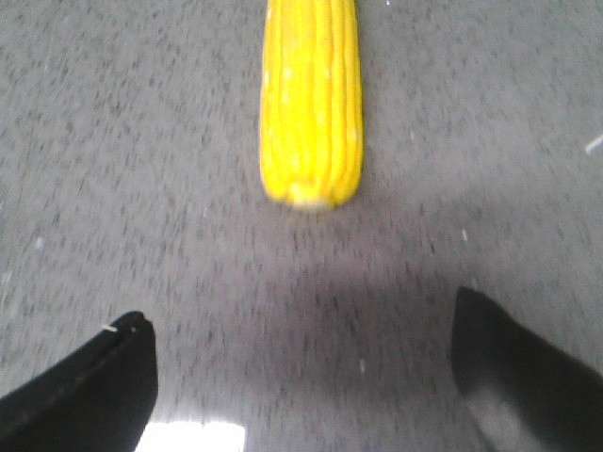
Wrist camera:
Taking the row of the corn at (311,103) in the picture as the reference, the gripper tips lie below it.
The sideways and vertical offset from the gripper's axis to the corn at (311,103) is 0.2cm to the right and 4.4cm up.
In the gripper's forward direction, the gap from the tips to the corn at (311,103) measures 12.3cm.
